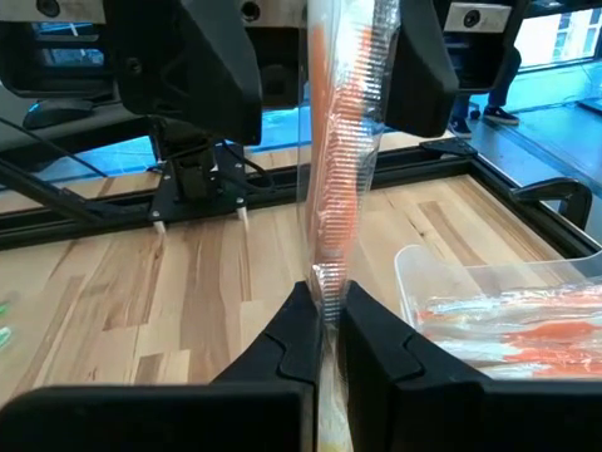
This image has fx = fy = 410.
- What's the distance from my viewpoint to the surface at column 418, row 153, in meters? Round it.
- 0.59 m
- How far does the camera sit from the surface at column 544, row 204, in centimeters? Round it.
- 45 cm
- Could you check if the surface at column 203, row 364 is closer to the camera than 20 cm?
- no
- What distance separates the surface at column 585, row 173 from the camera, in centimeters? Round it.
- 230 cm
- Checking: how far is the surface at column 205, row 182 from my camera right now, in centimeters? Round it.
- 52 cm
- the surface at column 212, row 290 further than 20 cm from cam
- yes
